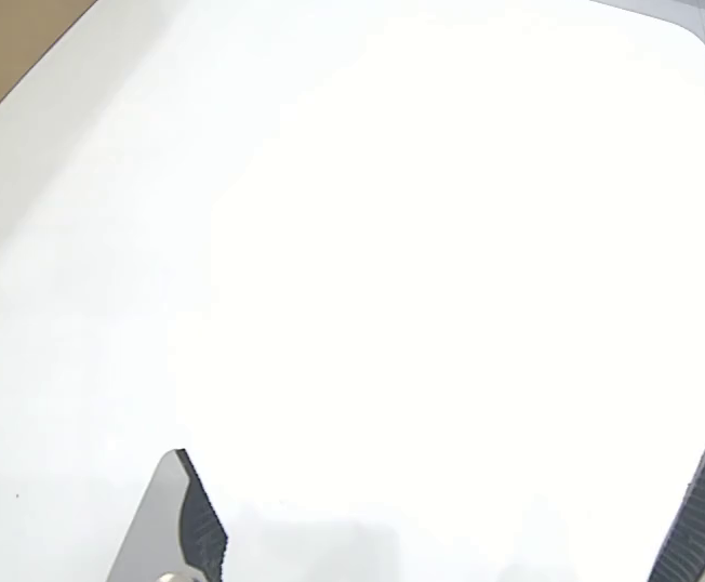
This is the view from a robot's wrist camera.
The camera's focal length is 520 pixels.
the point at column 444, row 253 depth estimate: 0.270 m
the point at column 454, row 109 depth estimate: 0.335 m
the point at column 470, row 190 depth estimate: 0.295 m
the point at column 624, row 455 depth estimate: 0.201 m
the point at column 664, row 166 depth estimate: 0.308 m
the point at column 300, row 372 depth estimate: 0.235 m
